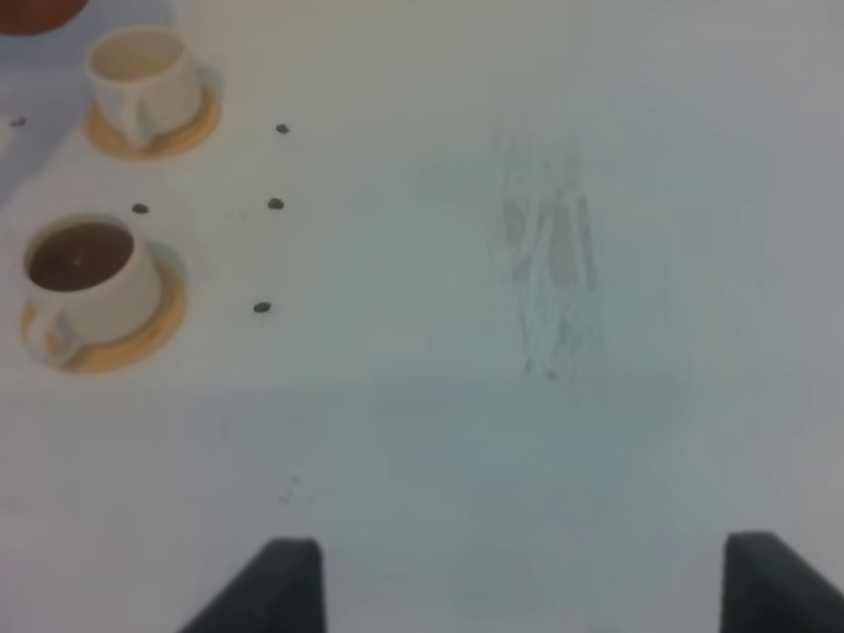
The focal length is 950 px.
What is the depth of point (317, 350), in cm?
44.4
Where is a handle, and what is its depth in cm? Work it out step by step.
Pixel: (51, 341)
Edge pixels: (37, 316), (63, 363)
Span in the image = sqrt((63 - 37)^2 + (363 - 316)^2) = 54 px
Actual span: about 2.4 cm
Depth = focal length * actual span / span in the image = 950 * 2.4 / 54 = 42.2 cm
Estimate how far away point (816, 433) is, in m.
0.415
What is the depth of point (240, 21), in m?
0.613
